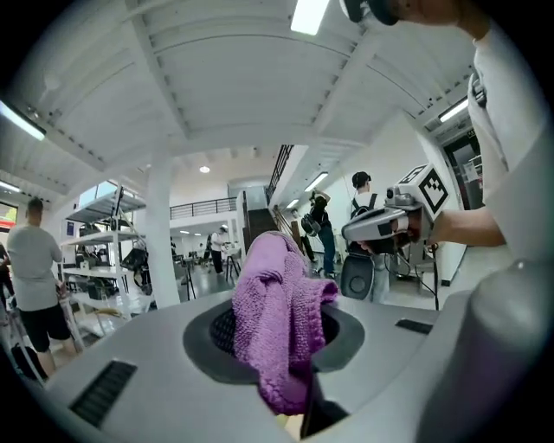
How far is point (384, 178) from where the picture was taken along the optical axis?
1.906 metres

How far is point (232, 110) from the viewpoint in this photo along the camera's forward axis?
134.0cm

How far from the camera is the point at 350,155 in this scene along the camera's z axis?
8.650ft

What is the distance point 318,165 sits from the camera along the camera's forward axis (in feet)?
10.488

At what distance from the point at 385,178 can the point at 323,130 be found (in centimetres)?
143.5

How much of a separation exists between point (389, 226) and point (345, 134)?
8.657 ft

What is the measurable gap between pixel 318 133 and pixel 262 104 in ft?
3.165

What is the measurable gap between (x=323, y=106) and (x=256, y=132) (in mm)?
1026

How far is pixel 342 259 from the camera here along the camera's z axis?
2.934 m

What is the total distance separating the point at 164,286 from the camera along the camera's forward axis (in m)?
1.164

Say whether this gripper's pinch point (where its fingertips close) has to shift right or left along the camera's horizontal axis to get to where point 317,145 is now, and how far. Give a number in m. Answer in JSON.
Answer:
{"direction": "right", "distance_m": 0.743}

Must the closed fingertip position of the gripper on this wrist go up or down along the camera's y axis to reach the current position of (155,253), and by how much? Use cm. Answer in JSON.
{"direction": "down", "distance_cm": 31.8}

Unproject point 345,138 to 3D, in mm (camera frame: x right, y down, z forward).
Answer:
(1281, -1493, 1928)

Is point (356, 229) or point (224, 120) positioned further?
point (224, 120)

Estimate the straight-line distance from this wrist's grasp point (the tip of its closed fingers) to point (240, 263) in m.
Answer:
3.633

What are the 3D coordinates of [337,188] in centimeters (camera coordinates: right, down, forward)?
(174.8, -94.3, 335.5)

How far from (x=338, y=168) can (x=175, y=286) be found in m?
4.195

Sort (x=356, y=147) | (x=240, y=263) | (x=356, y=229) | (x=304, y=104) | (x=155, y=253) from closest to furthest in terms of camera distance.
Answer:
(x=356, y=229), (x=155, y=253), (x=304, y=104), (x=356, y=147), (x=240, y=263)

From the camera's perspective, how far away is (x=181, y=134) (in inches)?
51.94

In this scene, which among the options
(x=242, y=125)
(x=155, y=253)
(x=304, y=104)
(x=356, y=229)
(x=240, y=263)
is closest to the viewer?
(x=356, y=229)

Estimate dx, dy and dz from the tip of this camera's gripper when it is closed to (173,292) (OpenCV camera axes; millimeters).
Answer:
(-1266, 825, 1161)

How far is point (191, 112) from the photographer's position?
47.03 inches

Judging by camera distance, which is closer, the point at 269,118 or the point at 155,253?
the point at 155,253

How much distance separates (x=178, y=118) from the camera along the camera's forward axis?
1.117 m

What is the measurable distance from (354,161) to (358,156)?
0.558 ft

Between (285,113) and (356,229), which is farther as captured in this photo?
(285,113)

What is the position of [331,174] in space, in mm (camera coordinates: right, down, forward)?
(1662, -1399, 3508)
